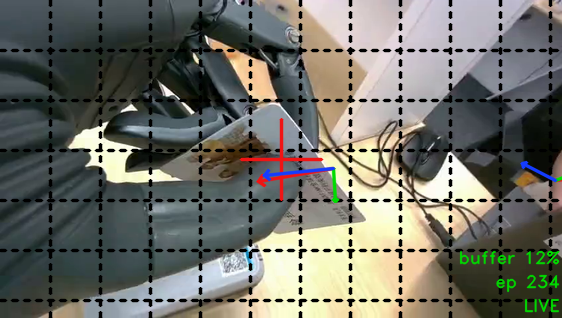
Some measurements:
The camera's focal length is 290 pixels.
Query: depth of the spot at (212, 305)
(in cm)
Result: 23.6 cm.
